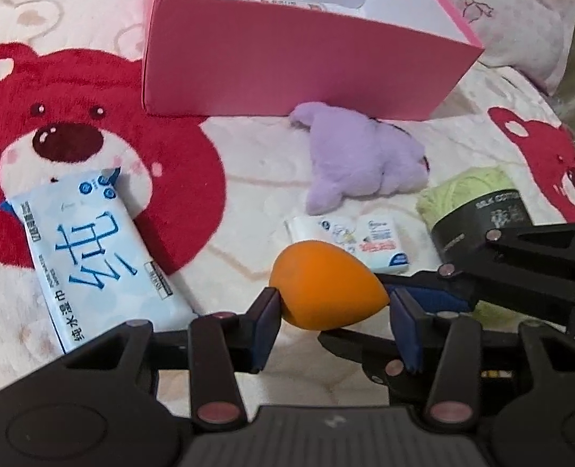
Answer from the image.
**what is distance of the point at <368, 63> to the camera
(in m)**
0.289

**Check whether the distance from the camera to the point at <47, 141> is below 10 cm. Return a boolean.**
false

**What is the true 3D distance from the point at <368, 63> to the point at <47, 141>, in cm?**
25.2

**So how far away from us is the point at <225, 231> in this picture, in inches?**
10.1

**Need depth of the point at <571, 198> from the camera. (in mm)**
406

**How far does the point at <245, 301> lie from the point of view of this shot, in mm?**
236

